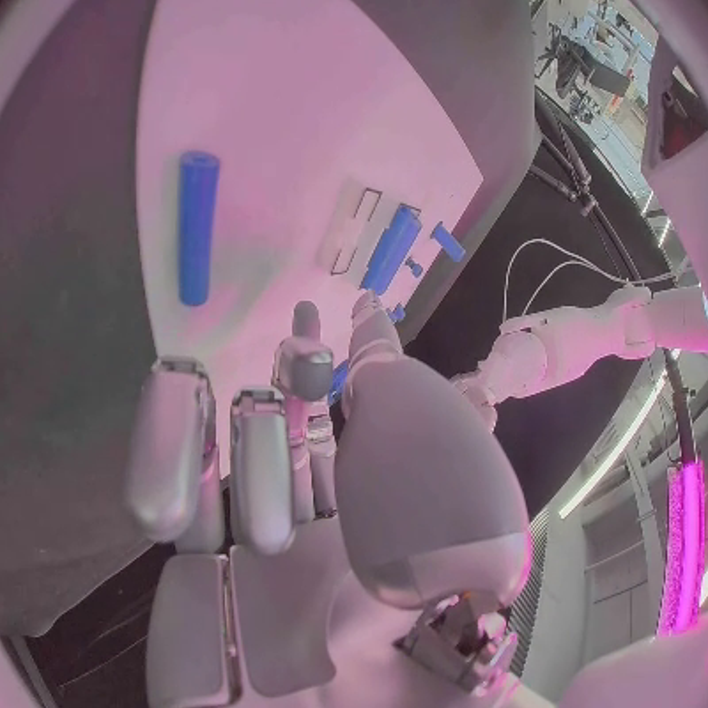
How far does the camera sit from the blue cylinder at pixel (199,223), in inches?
2.7 in
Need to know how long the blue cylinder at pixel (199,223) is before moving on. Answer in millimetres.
50 mm
